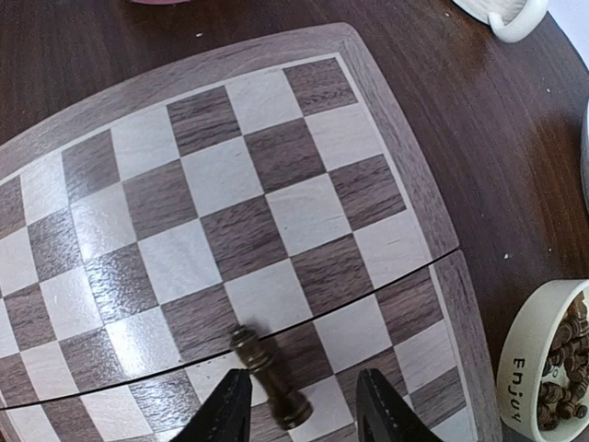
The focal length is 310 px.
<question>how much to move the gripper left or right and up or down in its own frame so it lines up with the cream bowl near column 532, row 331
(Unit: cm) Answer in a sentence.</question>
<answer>You'd move 14.7 cm right and 4.0 cm down.</answer>
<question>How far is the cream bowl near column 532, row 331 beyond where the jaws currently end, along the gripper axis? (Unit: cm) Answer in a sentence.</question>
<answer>It's 4.8 cm.</answer>
